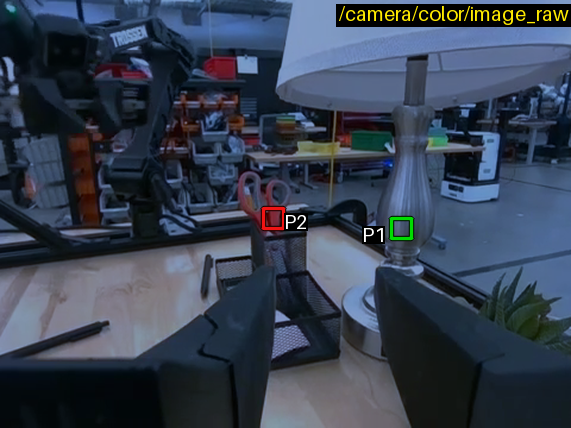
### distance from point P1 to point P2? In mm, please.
191 mm

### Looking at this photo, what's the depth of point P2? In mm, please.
520 mm

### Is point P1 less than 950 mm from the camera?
yes

